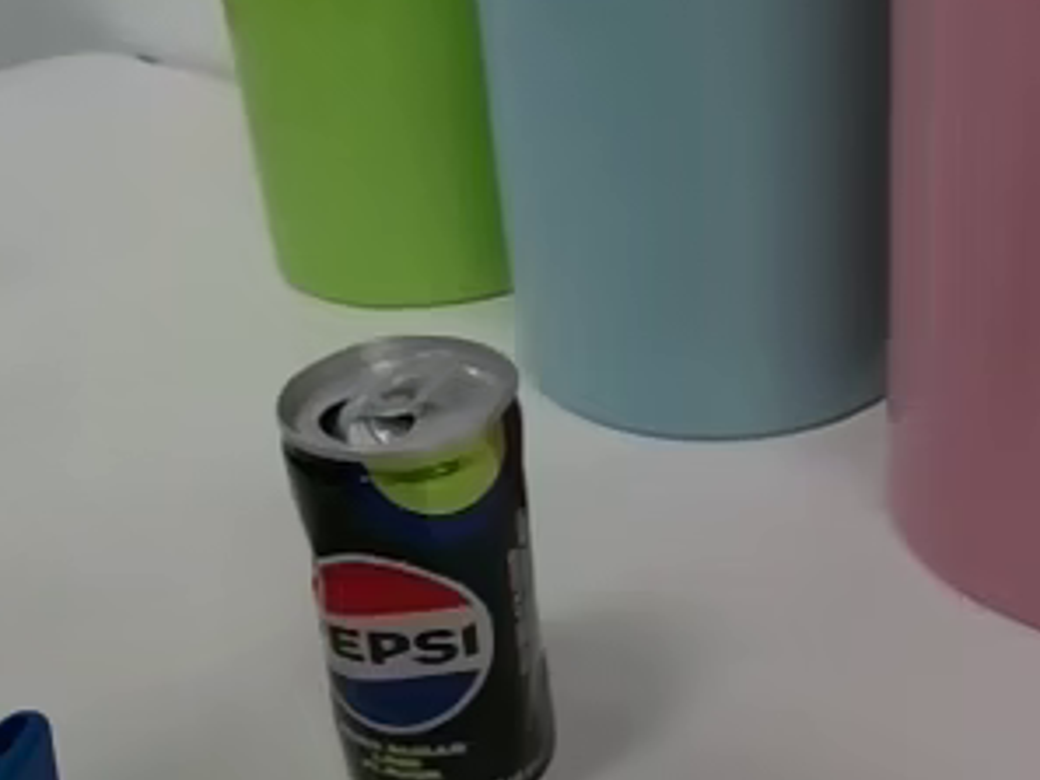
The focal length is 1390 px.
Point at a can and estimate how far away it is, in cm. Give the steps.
Location: (411, 491)
Endpoints: (317, 591), (530, 568)
Size in the image = sqrt((530 - 317)^2 + (591 - 568)^2) = 214 px
True size ≈ 4.6 cm
Depth = focal length * true size / size in the image = 1390 * 4.6 / 214 = 29.9 cm
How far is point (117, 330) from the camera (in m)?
0.581
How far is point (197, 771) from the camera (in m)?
0.343
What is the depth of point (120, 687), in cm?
37.4
